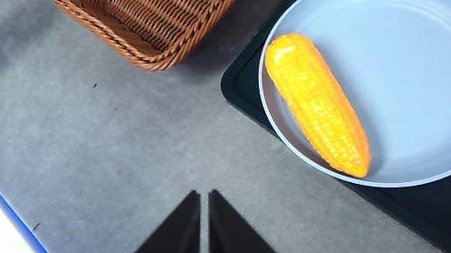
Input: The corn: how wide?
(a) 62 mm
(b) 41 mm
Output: b
